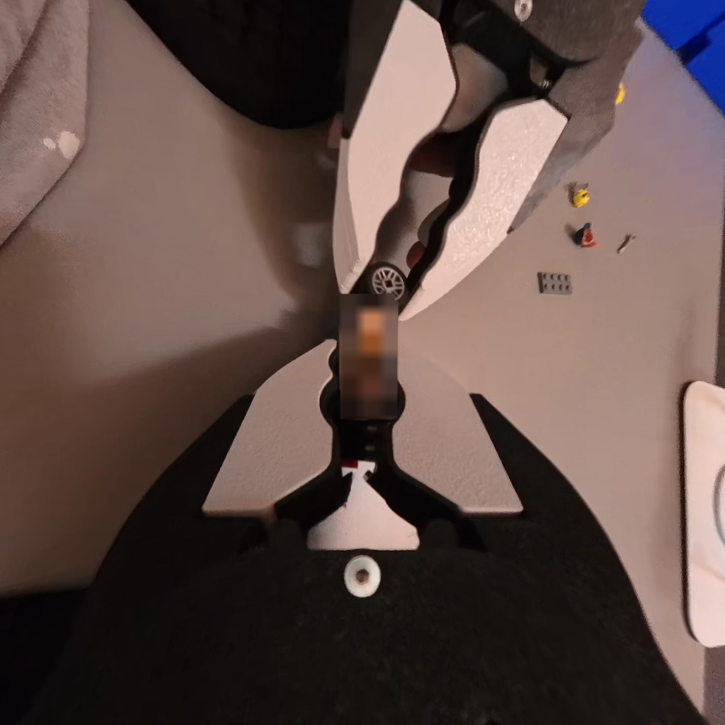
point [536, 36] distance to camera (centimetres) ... 9.7
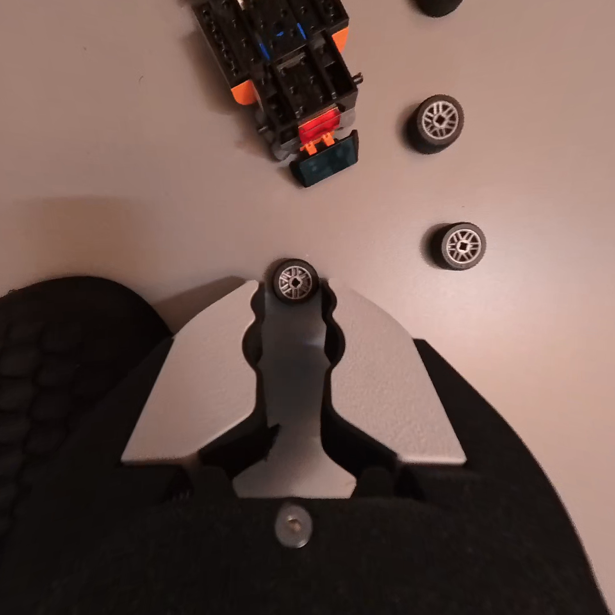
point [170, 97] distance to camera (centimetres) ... 13.4
